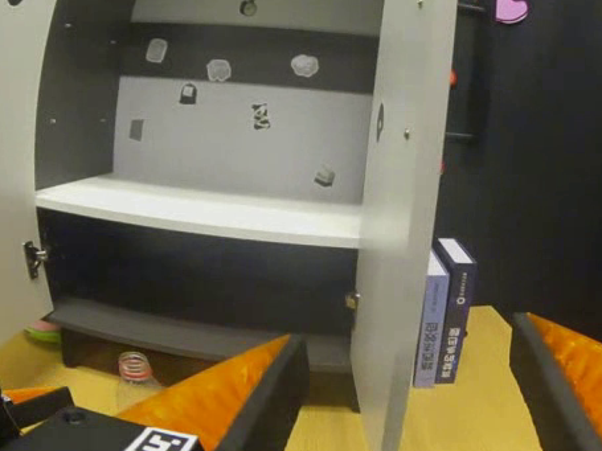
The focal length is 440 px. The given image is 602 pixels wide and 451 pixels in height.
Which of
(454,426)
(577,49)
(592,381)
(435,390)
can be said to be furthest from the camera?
(577,49)

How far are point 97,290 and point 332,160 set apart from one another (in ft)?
1.639

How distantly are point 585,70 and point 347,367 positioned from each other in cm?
98.2

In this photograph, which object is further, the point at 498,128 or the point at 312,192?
the point at 498,128

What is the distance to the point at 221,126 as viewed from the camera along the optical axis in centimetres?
74.4

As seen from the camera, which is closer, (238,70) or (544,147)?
(238,70)

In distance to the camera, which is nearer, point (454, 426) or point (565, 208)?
point (454, 426)

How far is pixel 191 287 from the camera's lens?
0.743 m

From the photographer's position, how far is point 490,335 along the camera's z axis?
0.847 m

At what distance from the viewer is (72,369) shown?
632 millimetres

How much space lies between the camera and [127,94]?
0.735 metres

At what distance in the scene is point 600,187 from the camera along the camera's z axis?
899 mm

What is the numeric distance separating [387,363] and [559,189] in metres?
0.860

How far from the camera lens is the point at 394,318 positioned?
286mm

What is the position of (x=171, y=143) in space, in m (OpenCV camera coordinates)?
(-0.247, -0.162, 0.756)

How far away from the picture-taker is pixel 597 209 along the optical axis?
2.996 ft

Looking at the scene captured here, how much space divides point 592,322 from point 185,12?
4.287ft

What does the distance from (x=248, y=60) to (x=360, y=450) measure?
0.744 m

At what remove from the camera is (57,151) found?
0.565m

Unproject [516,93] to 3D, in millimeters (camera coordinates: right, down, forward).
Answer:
(514, -354, 874)

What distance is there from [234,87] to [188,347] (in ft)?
1.635

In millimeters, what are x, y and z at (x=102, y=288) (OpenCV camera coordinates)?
(-349, 137, 680)

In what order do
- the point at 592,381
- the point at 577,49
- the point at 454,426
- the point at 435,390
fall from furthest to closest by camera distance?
the point at 577,49 > the point at 435,390 > the point at 454,426 > the point at 592,381
